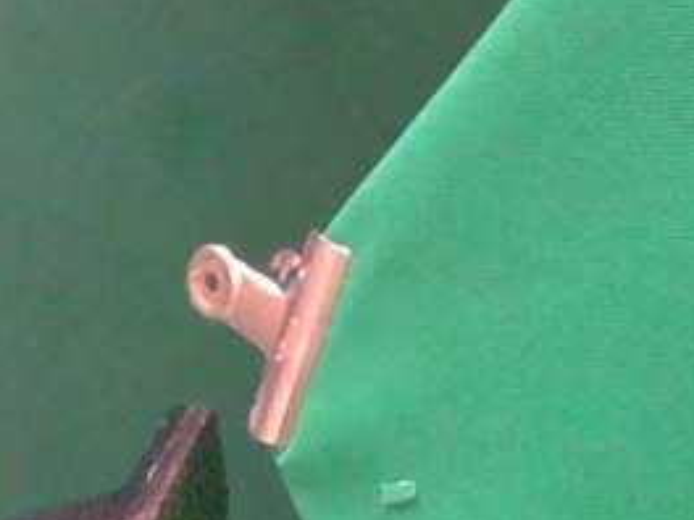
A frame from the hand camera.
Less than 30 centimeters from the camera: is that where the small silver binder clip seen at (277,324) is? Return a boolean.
false
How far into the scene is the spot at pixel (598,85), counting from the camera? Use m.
0.309 meters
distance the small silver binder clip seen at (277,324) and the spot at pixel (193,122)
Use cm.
9.5 centimeters
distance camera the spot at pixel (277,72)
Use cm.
42.1 centimeters
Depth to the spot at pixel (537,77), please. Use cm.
32.5 centimeters
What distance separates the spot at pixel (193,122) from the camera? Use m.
0.462 meters
